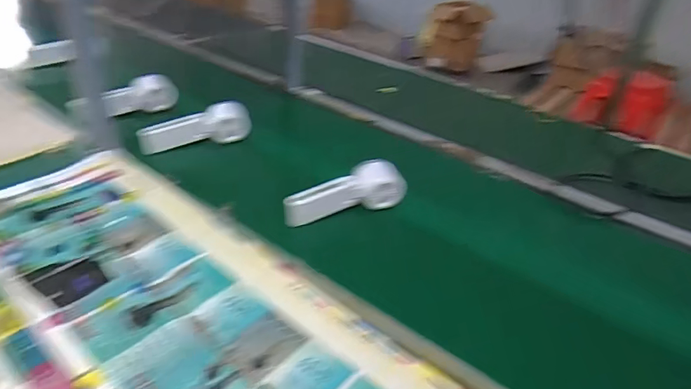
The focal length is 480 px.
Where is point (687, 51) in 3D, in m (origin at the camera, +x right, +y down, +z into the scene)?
(0.928, -0.389, 1.296)

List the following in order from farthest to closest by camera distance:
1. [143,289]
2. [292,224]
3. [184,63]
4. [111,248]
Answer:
[184,63]
[292,224]
[111,248]
[143,289]

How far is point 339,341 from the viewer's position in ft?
1.567

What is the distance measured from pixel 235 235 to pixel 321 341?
0.636 ft

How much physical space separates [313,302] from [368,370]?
3.90 inches

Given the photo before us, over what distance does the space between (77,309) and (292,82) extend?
2.307 ft

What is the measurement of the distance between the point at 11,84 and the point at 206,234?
0.700 m

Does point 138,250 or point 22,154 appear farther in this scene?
point 22,154

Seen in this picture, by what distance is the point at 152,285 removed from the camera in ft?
1.735

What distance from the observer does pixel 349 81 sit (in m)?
1.110

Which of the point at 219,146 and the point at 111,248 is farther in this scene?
the point at 219,146

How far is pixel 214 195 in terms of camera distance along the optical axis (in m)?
0.833

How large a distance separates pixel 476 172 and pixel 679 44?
3.109 feet

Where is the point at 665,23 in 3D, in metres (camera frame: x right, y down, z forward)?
(0.892, -0.475, 1.329)

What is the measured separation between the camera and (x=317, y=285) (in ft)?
1.769

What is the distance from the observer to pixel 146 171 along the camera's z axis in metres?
0.717

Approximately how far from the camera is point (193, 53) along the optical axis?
1.263 metres

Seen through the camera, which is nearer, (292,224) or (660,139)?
(292,224)

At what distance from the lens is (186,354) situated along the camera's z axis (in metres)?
0.457

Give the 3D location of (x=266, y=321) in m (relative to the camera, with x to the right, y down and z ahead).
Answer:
(-0.082, 0.132, 0.496)

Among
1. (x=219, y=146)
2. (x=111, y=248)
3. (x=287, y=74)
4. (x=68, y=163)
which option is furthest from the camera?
(x=287, y=74)

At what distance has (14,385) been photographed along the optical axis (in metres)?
0.410

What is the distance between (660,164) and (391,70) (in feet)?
1.835
